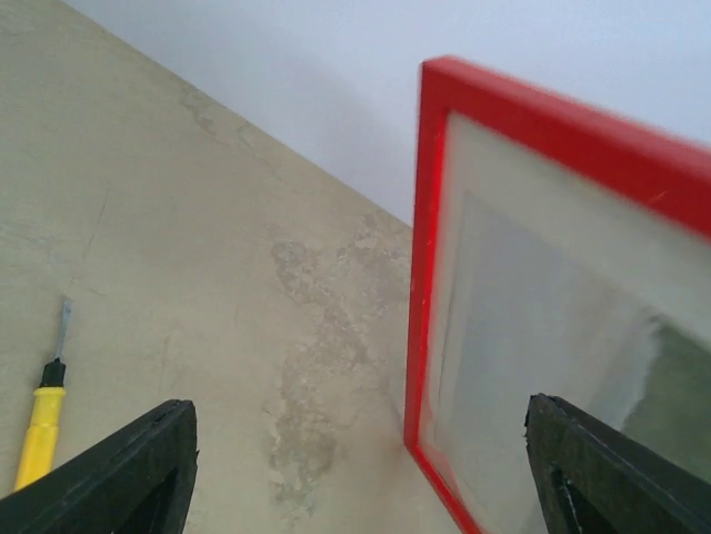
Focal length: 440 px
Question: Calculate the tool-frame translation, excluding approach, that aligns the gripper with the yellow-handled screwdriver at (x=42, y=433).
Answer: Before approaching the yellow-handled screwdriver, the arm must first move 21.3 cm left and 15.2 cm down.

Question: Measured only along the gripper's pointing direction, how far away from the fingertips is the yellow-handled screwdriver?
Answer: In the pointing direction, the distance still to close between the jaws and the yellow-handled screwdriver is 13.8 cm.

